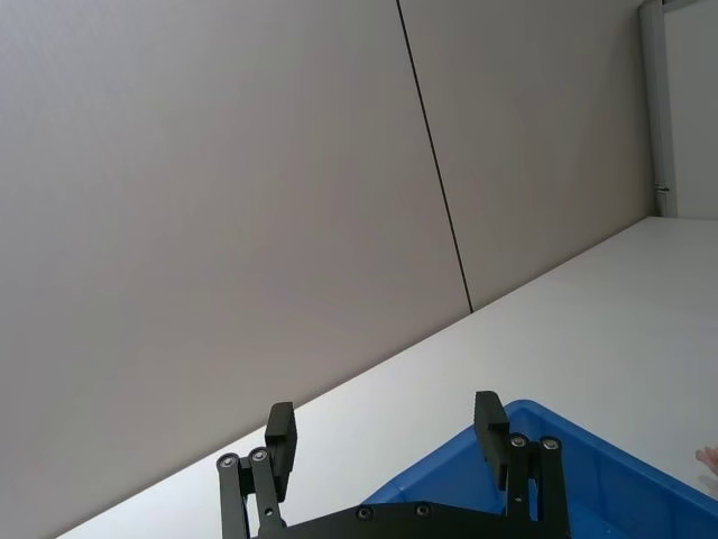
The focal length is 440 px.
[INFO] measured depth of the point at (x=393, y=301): 22.4 inches.
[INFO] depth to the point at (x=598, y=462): 11.0 inches.
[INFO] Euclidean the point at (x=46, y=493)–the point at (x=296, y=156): 16.2 inches.
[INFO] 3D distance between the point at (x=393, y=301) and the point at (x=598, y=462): 12.6 inches.
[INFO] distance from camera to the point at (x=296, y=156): 19.3 inches.
